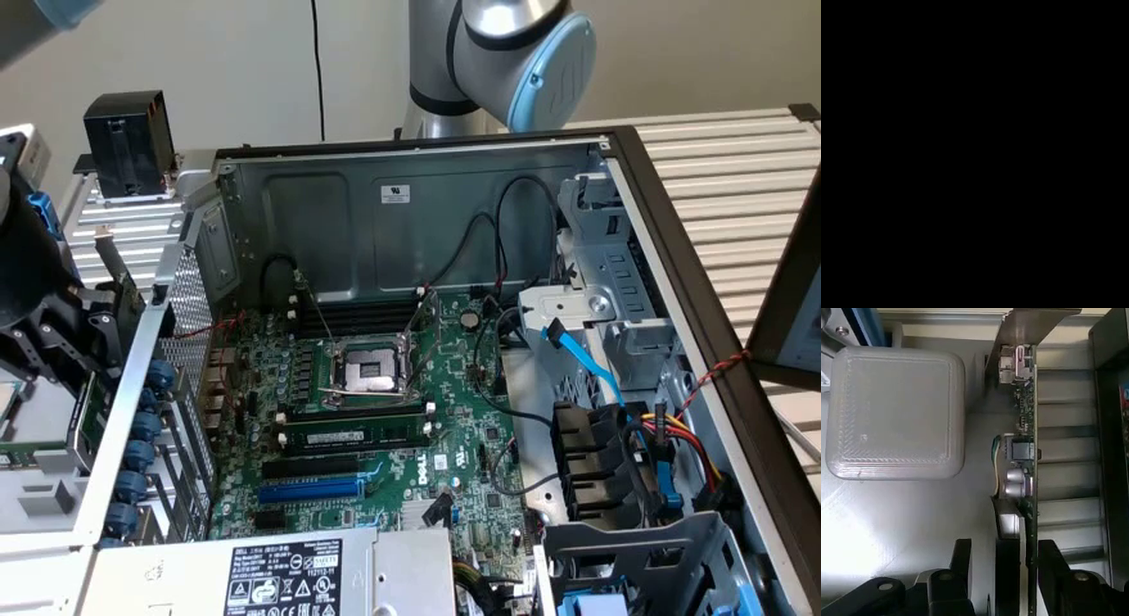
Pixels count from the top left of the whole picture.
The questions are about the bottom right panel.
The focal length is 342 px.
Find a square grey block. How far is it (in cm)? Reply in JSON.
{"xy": [895, 414], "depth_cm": 7.0}
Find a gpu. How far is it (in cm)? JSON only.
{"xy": [1030, 427], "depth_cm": 13.4}
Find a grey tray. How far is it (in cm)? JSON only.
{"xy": [877, 548], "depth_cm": 19.5}
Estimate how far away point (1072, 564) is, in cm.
21.5
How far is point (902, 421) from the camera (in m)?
0.07
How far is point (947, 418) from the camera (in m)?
0.07
